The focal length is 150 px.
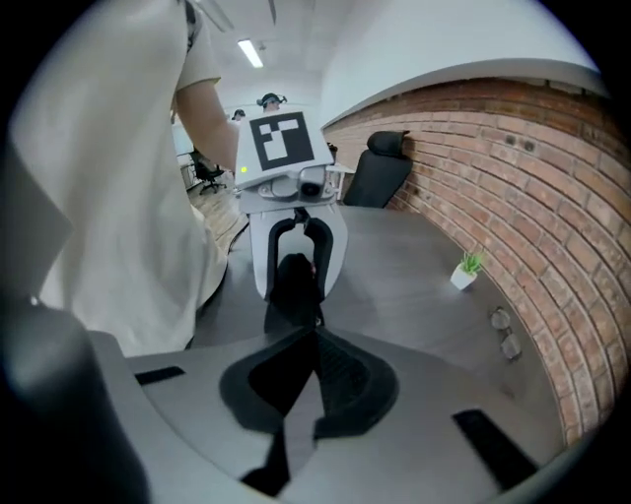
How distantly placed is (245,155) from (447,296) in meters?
0.45

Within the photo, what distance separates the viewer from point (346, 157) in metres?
1.73

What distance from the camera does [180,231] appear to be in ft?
0.58

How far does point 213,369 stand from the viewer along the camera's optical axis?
0.15 metres

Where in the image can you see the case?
[293, 284]

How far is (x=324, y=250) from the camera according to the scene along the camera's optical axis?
164mm

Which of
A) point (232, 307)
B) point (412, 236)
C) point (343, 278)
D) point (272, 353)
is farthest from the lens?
point (412, 236)

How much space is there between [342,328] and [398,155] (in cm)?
88.8

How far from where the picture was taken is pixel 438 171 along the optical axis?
532 mm

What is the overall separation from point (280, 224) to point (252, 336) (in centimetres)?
17.6

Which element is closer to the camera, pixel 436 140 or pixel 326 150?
pixel 326 150

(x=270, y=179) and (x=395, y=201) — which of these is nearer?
(x=270, y=179)

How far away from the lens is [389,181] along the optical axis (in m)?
0.73

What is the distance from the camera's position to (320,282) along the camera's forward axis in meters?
0.16

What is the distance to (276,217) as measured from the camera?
151mm

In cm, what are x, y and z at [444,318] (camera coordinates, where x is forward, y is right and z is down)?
(23.4, 25.8, 13.6)

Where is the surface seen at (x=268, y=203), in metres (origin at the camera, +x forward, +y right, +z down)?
(0.145, -0.052, -0.051)

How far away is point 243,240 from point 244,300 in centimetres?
19.4
